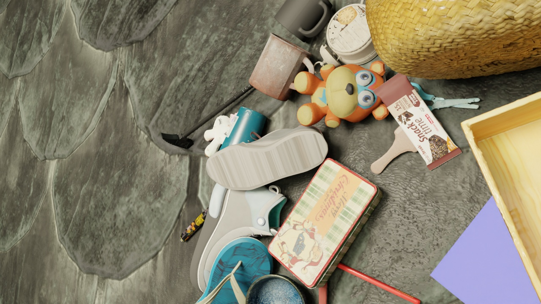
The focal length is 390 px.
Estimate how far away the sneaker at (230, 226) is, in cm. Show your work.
Edges: (232, 189), (202, 291)
Physical span across the line of sight ≈ 21.2 cm
Span in pixels = √((232 - 202)² + (291 - 189)²) = 106 px
Distance from the camera = focal length × physical span / span in pixels = 390 × 21.2 / 106 = 78.0 cm
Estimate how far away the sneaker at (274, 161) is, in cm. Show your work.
Edges: (209, 177), (324, 138)
Physical span across the line of sight ≈ 23.2 cm
Span in pixels = √((324 - 209)² + (177 - 138)²) = 121 px
Distance from the camera = focal length × physical span / span in pixels = 390 × 23.2 / 121 = 74.8 cm
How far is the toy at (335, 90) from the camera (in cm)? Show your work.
Edges: (293, 82), (383, 82)
Physical span across the line of sight ≈ 15.8 cm
Span in pixels = 383 - 293 = 90 px
Distance from the camera = focal length × physical span / span in pixels = 390 × 15.8 / 90 = 68.5 cm
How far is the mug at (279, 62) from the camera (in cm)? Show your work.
Edges: (292, 43), (265, 94)
Physical span across the line of sight ≈ 11.3 cm
Span in pixels = √((292 - 265)² + (94 - 43)²) = 58 px
Distance from the camera = focal length × physical span / span in pixels = 390 × 11.3 / 58 = 76.0 cm
